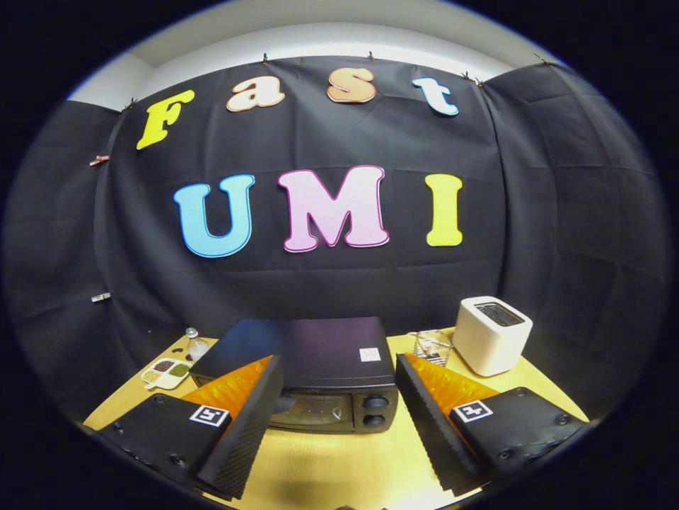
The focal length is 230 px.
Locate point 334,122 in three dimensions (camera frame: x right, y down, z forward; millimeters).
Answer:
(-17, -561, 722)

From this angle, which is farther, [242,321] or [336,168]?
[336,168]

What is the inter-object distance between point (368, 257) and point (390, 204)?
22.6 cm

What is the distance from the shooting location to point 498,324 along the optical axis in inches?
15.55

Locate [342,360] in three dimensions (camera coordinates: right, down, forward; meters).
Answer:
(0.005, 0.179, 0.310)

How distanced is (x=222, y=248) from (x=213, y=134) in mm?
513

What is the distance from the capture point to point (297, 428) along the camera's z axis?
29.1cm

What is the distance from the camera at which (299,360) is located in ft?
1.030

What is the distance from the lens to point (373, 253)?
0.794m

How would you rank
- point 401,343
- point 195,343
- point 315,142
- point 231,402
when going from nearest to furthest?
point 231,402
point 195,343
point 401,343
point 315,142

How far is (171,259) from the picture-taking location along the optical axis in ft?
2.300

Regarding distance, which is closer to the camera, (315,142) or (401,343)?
(401,343)

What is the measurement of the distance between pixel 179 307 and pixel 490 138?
1.582 metres

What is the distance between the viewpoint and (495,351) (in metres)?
0.382

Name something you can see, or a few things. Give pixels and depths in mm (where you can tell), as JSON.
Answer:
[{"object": "bare table", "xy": [329, 467]}, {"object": "small clear bottle", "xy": [196, 344]}, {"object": "white pop-up toaster", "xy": [491, 334], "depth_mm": 396}, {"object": "black toaster oven", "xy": [315, 368], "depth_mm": 294}, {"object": "small wire rack", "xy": [430, 346]}]

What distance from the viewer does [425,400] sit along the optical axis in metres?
0.080

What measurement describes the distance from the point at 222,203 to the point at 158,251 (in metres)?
0.335

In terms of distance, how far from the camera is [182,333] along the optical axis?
737mm
